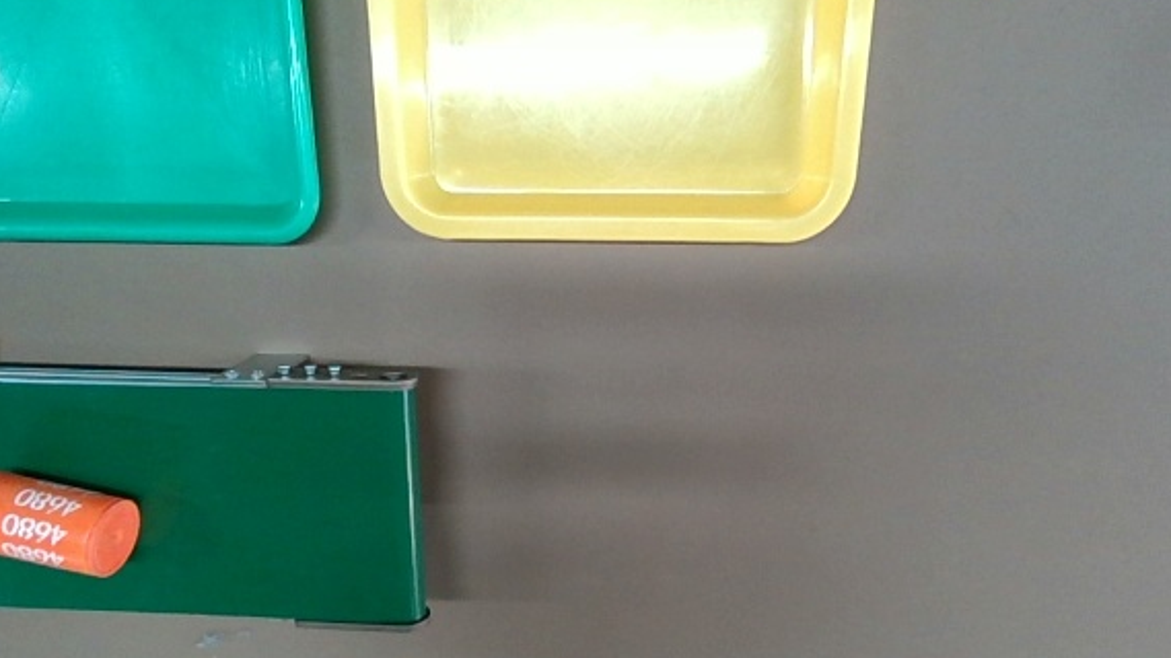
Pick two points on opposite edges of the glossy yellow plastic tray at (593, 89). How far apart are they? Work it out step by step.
Physical size ≈ 26.5 cm
Edge pixels: (375, 89), (863, 89)
Size in the image = 863 - 375 = 488 px
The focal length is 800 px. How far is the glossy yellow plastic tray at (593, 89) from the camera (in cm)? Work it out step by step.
Depth = focal length × physical size / size in the image = 800 × 26.5 / 488 = 43.4 cm
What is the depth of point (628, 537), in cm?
54.4
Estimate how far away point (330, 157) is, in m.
0.47
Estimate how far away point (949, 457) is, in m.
0.52
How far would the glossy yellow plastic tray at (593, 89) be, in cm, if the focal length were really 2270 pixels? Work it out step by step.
Depth = focal length × physical size / size in the image = 2270 × 26.5 / 488 = 123.3 cm
